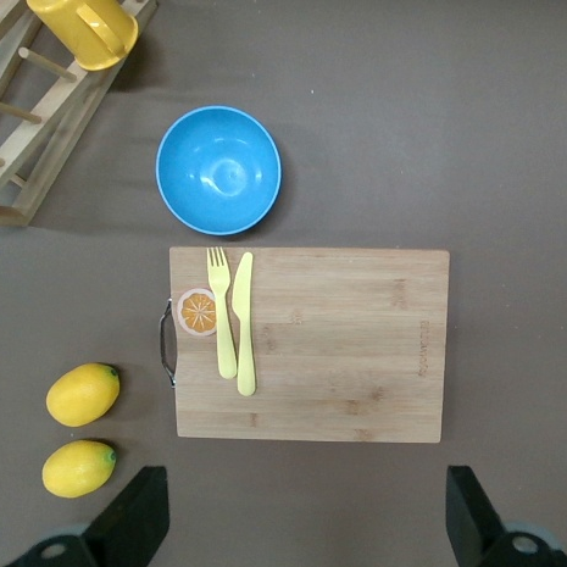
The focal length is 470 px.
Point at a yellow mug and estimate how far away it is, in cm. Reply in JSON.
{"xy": [94, 29], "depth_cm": 43.3}
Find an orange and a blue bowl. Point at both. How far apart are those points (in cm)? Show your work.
Orange: pixel (196, 304), depth ≈ 56.1 cm
Blue bowl: pixel (218, 159), depth ≈ 53.7 cm
Offset in the image plane ≈ 16.9 cm
Depth offset = 56.1 - 53.7 = 2.4 cm
Distance = sqrt(offset in the image plane^2 + depth offset^2) = sqrt(16.9^2 + 2.4^2) = 17.1 cm
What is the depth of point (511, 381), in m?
0.583
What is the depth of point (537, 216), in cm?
55.5
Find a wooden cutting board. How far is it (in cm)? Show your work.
Location: (349, 320)
Opposite edges: (177, 342), (444, 346)
Span in the image = sqrt((444 - 177)^2 + (346 - 342)^2) = 267 px
Real span ≈ 32.1 cm
Depth = focal length * real span / span in the image = 470 * 32.1 / 267 = 56.5 cm
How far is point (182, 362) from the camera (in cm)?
57.4
